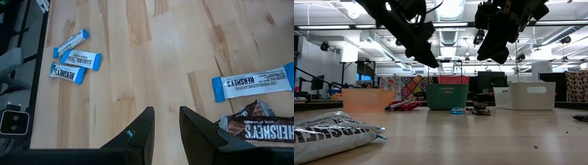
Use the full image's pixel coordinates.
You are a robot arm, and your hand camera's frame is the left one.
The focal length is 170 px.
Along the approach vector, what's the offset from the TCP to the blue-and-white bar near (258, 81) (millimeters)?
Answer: 91 millimeters
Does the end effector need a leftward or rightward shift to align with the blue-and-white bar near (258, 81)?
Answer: right
